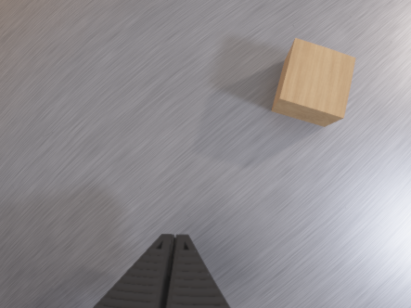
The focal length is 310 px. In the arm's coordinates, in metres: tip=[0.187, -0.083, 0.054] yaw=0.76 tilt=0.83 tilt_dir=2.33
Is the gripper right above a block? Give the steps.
Block: pixel (313, 83)
Going straight down, the gripper lands at: (190, 224)
Gap right in the picture ≈ 0.063 m
Gap up in the picture ≈ 0.070 m
Picture right, in the arm's axes = (cos(yaw), sin(yaw)) = (cos(0.76), sin(0.76)) = (0.725, 0.689)
Picture up, in the arm's axes = (-sin(yaw), cos(yaw)) = (-0.689, 0.725)
Move = gap right × picture right + gap up × picture up = 0.063 × (0.725, 0.689) + 0.070 × (-0.689, 0.725) = (-0.003, 0.094) m
Target = tip + move = (0.187, -0.083) + (-0.003, 0.094) = (0.184, 0.011) m
Length of the move = √((-0.003)² + 0.094²) = 0.094 m
Lined up (within 0.02 m)? 0.094 ≥ 0.02, so no
